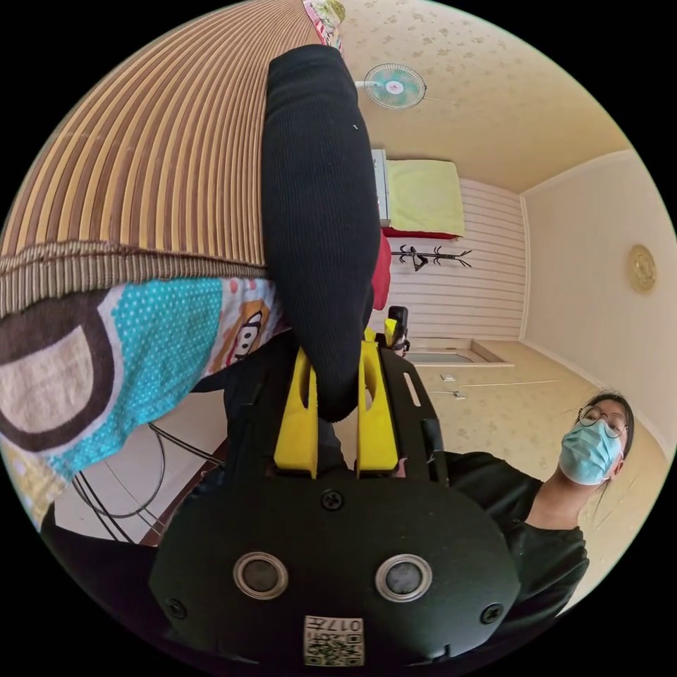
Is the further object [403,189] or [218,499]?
[403,189]

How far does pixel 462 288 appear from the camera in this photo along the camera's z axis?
2.39m

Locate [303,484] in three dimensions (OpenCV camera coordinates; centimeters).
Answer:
(-1.1, 4.0, 4.9)

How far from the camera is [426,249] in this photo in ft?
7.51

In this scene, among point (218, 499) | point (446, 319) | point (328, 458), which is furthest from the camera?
point (446, 319)

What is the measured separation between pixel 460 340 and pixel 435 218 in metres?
1.73

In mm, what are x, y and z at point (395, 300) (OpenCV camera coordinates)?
(739, -613, 2623)

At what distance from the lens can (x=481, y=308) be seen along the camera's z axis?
2.42m

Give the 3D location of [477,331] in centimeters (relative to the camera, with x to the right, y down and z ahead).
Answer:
(201.8, -21.5, 253.3)

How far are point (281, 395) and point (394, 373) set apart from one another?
56 mm

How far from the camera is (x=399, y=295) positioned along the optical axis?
2.60m

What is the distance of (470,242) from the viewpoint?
2170 mm

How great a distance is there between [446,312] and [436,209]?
4.494ft

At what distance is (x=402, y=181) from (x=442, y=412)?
8.043 feet

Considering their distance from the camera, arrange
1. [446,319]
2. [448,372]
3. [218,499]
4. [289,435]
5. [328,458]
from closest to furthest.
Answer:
1. [218,499]
2. [289,435]
3. [328,458]
4. [448,372]
5. [446,319]

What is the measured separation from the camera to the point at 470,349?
8.473 ft

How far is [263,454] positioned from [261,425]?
13mm

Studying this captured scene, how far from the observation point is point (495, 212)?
1957mm

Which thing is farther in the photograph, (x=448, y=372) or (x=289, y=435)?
(x=448, y=372)

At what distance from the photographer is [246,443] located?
6.5cm

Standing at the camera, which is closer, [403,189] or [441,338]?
[403,189]

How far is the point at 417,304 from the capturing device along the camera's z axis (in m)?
2.60

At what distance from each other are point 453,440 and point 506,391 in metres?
0.82
